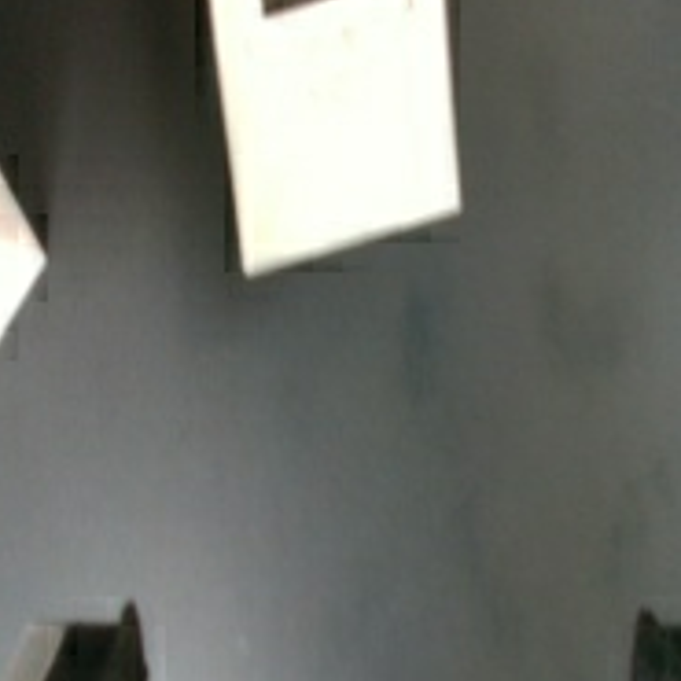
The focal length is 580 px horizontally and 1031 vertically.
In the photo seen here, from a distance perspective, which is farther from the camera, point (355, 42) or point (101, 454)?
point (101, 454)

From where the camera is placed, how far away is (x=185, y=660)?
13.3cm

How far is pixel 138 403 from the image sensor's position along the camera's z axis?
0.419ft

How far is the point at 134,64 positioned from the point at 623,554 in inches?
4.94

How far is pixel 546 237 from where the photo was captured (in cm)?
12.9

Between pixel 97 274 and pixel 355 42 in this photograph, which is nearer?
pixel 355 42

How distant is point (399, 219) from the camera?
0.304ft

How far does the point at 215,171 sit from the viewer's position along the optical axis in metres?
0.124

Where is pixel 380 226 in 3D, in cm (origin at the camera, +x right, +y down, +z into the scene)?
(0.6, -1.0, 9.3)

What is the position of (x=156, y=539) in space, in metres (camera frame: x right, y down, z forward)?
(-0.041, 0.025, 0.131)

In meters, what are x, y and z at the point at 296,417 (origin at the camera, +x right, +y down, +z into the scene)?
(-0.010, 0.010, 0.130)

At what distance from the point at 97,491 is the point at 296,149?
0.230 feet

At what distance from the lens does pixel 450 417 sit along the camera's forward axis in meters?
0.131

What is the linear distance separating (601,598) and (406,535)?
0.156 ft

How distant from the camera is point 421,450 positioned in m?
0.132

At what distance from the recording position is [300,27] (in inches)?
3.50

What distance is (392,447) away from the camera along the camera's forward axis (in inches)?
5.17

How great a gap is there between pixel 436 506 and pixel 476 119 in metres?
0.049

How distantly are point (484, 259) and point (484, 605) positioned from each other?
46 mm

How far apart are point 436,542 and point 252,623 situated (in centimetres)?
4.4
